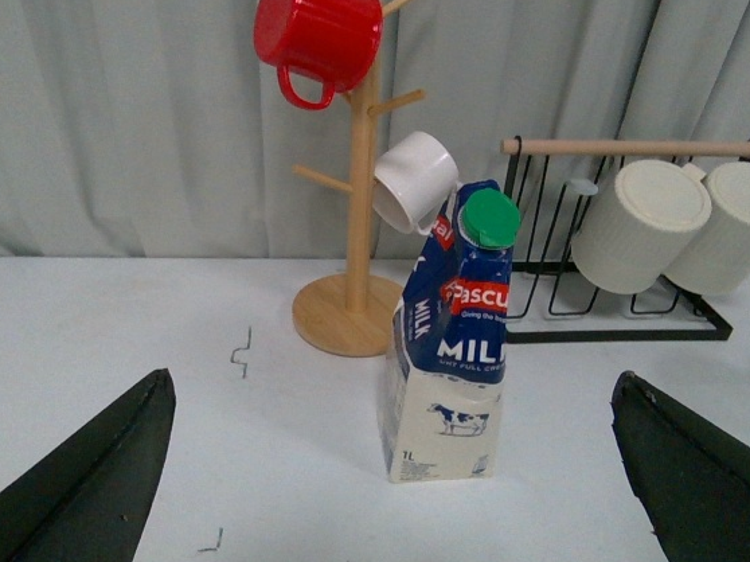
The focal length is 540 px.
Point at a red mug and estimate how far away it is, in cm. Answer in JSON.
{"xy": [317, 26], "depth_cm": 34.8}
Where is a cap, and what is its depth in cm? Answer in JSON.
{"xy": [491, 217], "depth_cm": 28.2}
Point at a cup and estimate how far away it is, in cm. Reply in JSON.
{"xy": [417, 174], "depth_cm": 46.3}
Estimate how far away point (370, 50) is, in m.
0.371
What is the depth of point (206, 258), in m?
0.631
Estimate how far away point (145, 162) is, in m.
0.537
